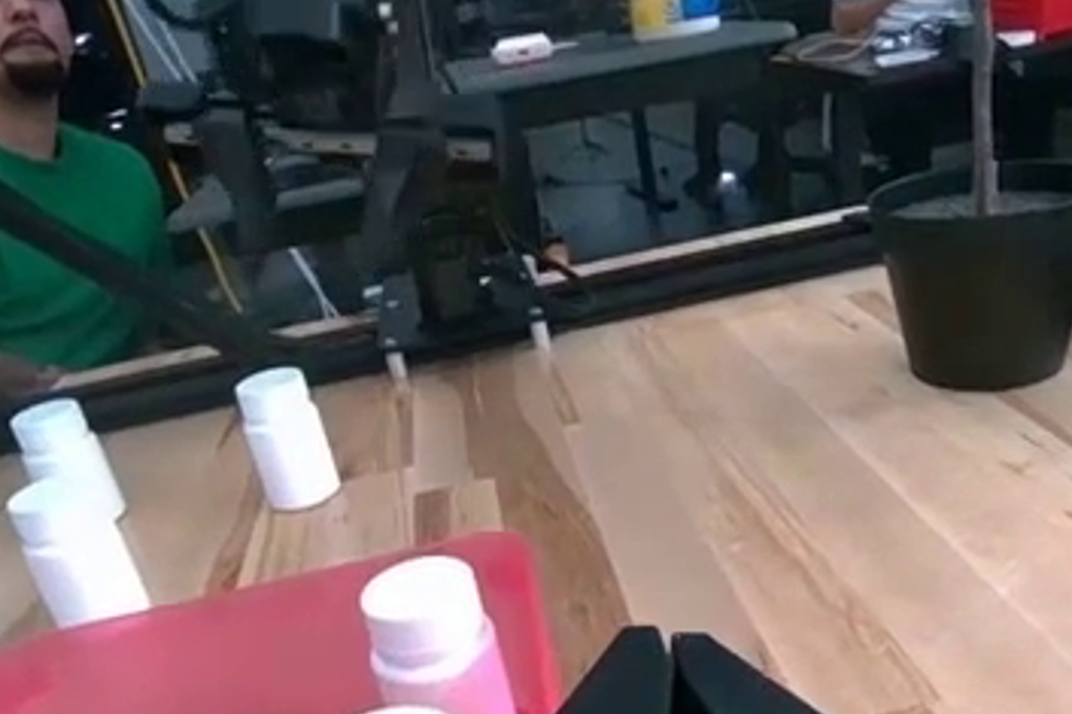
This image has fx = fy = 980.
If this image were displayed normally, would the pill bottle seen at (286,445) show up on the right or left half? left
If this photo were turned upside down, which would then appear lower in it: the pill bottle seen at (286,445) or the pinkish bottle seen at (429,627)? the pill bottle
A robot reported the pinkish bottle seen at (429,627) as the less distant object compared with the pill bottle seen at (286,445). Was that report accurate? yes
